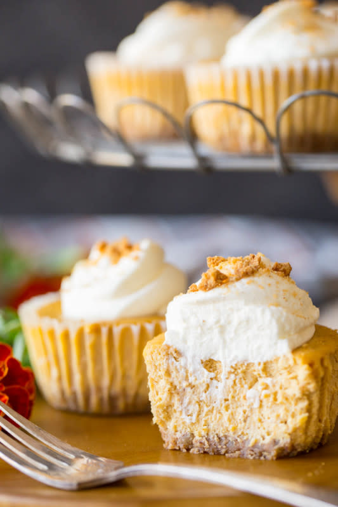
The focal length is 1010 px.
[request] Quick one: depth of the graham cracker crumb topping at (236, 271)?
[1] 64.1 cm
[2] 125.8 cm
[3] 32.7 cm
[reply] 3
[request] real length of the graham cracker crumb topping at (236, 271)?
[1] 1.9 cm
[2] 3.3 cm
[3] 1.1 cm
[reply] 2
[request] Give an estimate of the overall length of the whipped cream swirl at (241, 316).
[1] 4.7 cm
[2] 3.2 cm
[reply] 1
